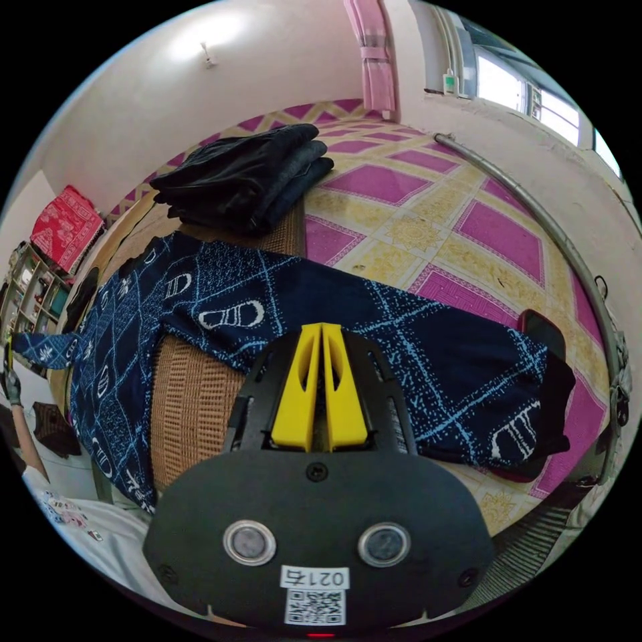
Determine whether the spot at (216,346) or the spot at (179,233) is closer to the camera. the spot at (216,346)
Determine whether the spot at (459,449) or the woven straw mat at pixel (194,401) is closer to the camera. the spot at (459,449)
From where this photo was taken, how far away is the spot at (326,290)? roughly 20.4 cm
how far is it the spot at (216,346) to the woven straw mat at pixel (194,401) roughly 6.9 cm
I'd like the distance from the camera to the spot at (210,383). roughly 17.7 cm
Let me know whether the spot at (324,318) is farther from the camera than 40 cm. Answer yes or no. no
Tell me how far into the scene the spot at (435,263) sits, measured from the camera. roughly 20.8 cm
